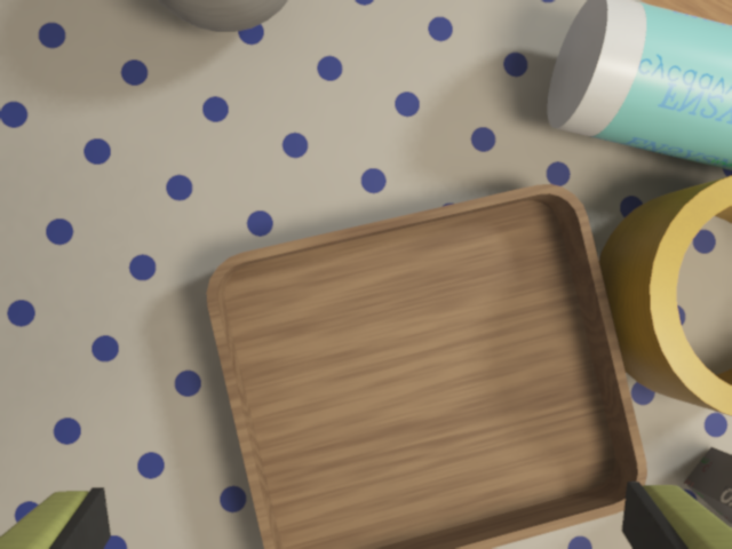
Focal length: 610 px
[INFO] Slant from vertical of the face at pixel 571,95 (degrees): 0°
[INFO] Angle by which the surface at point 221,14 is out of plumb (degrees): 12°
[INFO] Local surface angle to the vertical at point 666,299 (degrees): 90°
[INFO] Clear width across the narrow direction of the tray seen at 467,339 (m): 0.131 metres
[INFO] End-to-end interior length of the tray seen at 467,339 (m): 0.151 metres
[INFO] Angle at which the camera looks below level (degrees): 85°
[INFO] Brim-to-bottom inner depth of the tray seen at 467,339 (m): 0.020 metres
